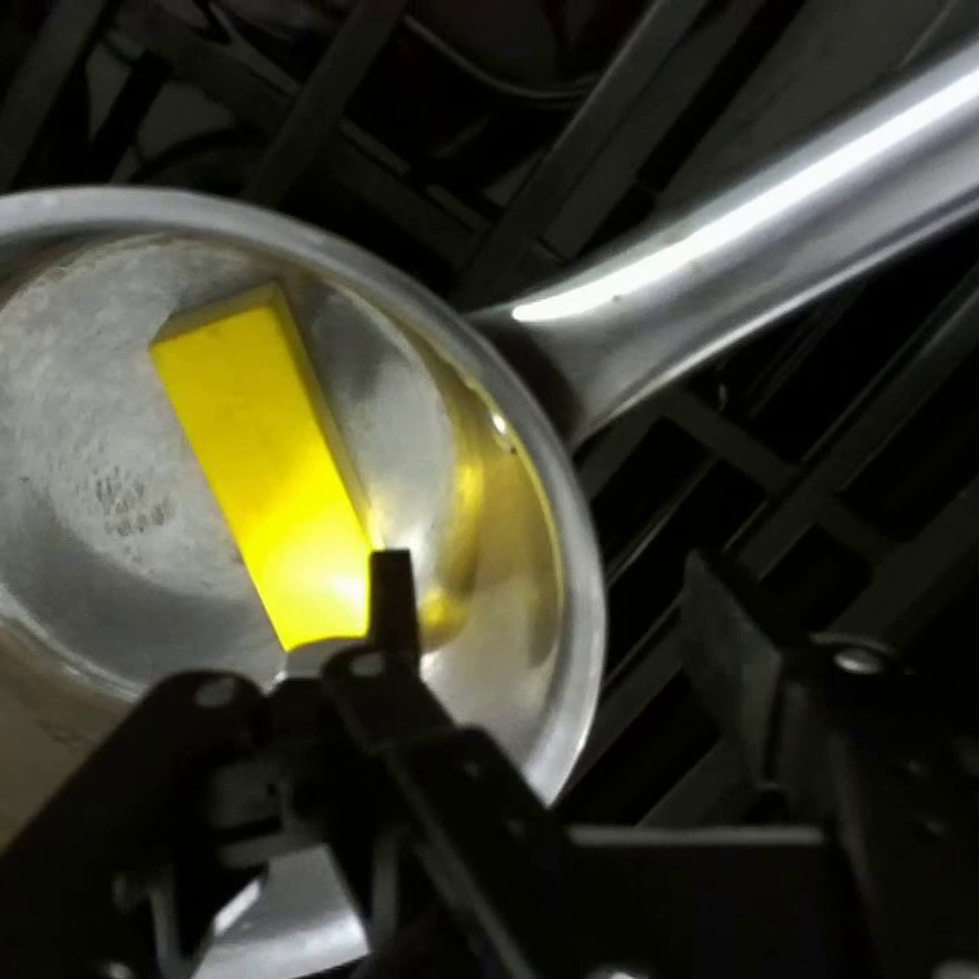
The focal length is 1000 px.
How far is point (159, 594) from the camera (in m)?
0.242
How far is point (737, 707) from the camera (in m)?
0.147
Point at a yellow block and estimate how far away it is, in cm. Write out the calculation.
Pixel: (230, 351)
Edges: (215, 495), (340, 448)
Span in the image = √((340 − 215)² + (495 − 448)²) = 134 px
Real span ≈ 2.9 cm
Depth = focal length × real span ÷ span in the image = 1000 × 2.9 ÷ 134 = 21.6 cm
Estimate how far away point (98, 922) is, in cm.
8.4
